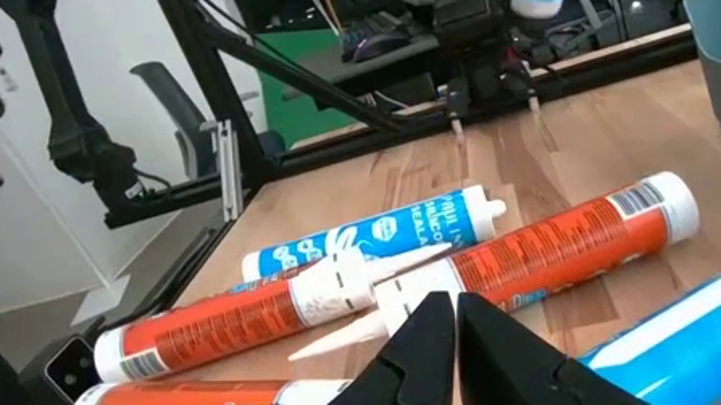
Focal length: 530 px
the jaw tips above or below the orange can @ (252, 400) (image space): above
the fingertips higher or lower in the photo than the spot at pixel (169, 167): lower
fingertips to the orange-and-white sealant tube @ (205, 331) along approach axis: 25.8cm
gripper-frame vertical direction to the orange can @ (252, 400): down
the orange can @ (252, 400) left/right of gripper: left
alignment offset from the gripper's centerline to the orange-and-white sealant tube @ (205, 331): 17.1cm to the left; 16.8cm down
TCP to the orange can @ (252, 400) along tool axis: 14.7cm
